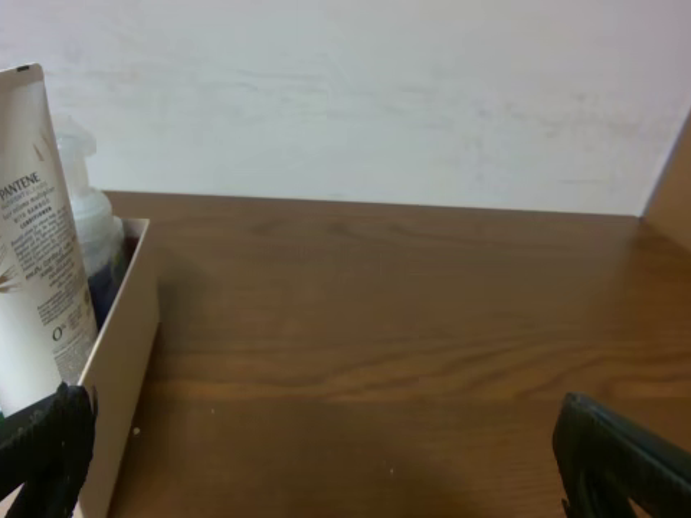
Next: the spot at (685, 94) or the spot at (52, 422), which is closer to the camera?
spot at (52, 422)
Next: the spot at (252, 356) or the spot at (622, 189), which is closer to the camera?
spot at (252, 356)
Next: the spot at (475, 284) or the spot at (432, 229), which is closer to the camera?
spot at (475, 284)
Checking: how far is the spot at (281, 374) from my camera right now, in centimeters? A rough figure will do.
34
